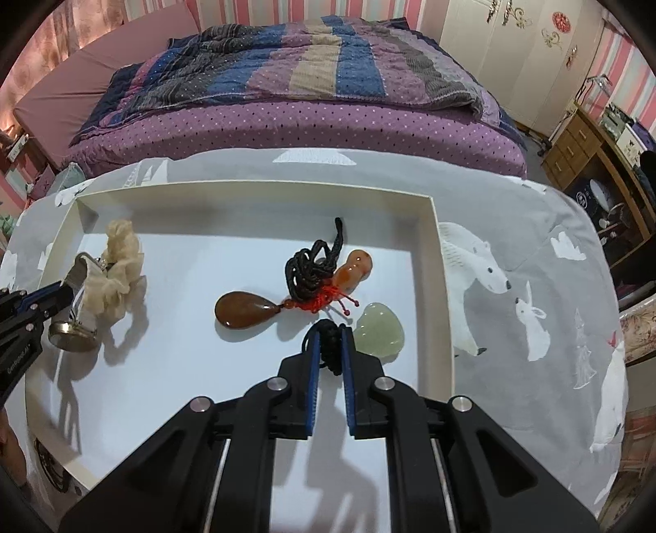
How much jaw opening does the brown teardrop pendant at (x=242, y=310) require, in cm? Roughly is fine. ~2 cm
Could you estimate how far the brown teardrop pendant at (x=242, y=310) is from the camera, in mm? ~142 mm
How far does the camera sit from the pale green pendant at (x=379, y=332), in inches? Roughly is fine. ~5 in
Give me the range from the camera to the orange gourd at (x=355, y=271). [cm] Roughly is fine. ~16 cm
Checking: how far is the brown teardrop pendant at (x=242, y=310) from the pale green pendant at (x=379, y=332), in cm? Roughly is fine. ~8 cm
